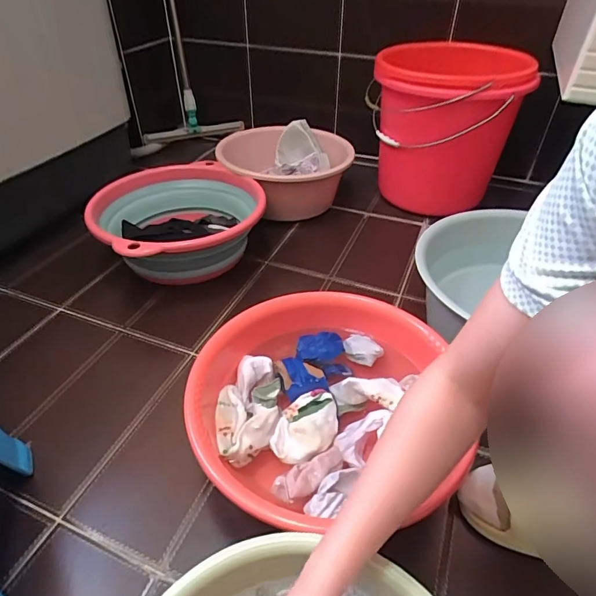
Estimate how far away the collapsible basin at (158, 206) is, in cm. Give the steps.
Edge pixels: (84, 223), (265, 199)
Physical span: about 39.3 cm
Apparent span = sqrt((265 - 84)^2 + (223 - 199)^2) = 183 px
Focal length: about 430 px
Depth = focal length * physical span / apparent span = 430 * 39.3 / 183 = 92.3 cm
